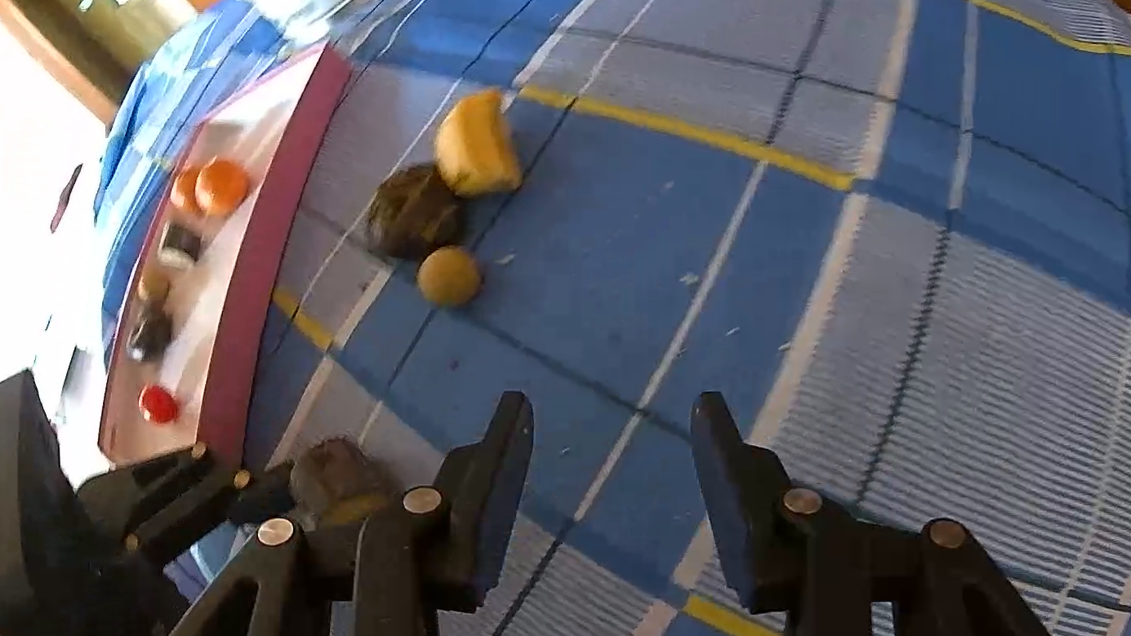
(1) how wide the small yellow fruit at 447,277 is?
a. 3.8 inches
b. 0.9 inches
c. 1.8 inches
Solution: b. 0.9 inches
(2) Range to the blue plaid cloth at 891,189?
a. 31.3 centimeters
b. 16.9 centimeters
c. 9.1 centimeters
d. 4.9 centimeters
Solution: b. 16.9 centimeters
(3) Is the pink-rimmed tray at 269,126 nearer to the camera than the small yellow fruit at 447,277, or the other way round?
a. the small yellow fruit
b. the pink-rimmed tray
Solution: a. the small yellow fruit
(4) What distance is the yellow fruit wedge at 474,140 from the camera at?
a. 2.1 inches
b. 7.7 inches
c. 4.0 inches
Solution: b. 7.7 inches
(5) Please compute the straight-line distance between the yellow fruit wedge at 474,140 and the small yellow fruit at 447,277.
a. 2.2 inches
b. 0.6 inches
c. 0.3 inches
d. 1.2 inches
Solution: a. 2.2 inches
